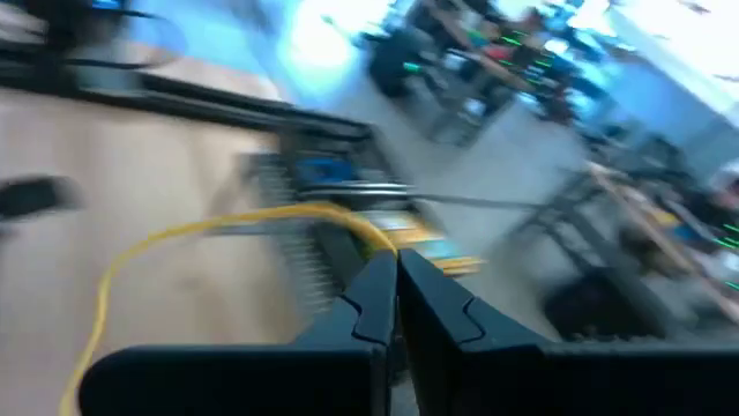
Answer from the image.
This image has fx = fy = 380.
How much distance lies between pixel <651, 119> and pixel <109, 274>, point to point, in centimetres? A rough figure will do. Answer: about 495 centimetres
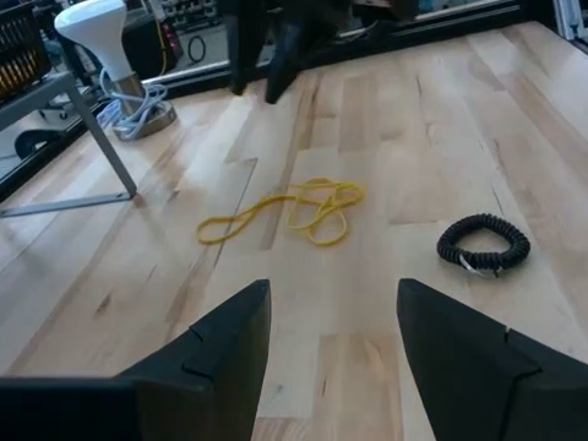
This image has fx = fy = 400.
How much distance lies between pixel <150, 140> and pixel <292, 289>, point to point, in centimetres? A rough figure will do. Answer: about 40 centimetres
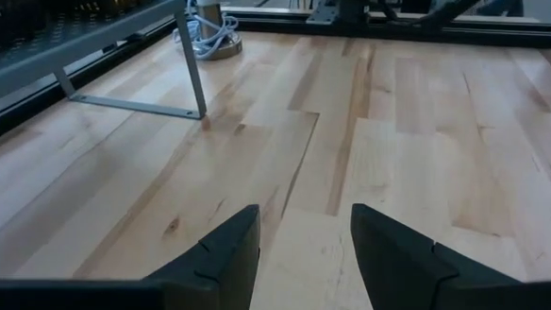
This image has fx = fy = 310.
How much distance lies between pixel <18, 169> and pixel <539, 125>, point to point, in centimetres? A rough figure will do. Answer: about 57 centimetres
